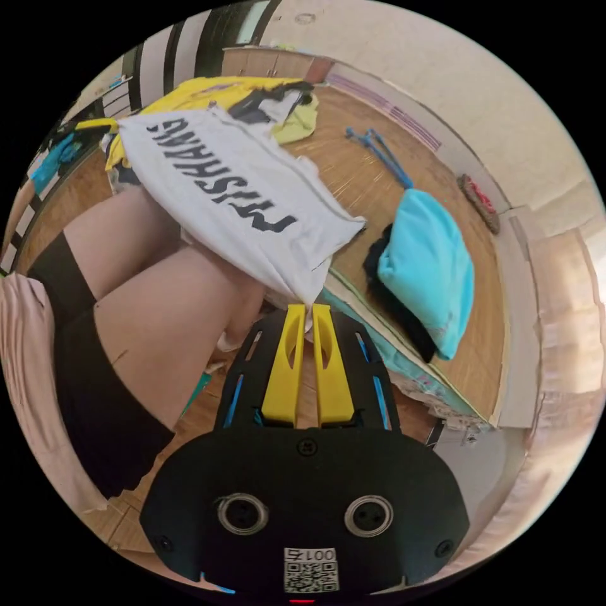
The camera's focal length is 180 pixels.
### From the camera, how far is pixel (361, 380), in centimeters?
6.9 cm.

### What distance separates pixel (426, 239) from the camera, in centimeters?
23.5 cm.

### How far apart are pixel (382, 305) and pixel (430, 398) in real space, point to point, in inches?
18.3 in.

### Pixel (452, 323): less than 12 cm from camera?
No.

